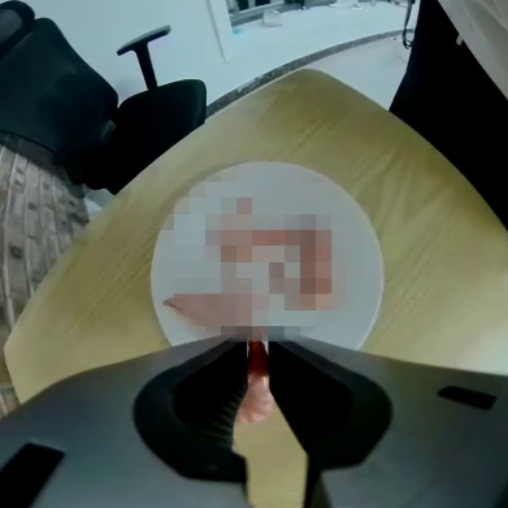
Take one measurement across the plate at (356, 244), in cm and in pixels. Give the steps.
Physical size ≈ 11.9 cm
Edge pixels: (266, 329), (269, 161)
Size in pixels = √((269 − 266)² + (329 − 161)²) = 168 px
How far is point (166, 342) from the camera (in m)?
0.13
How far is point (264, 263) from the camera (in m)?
0.13
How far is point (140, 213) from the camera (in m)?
0.16
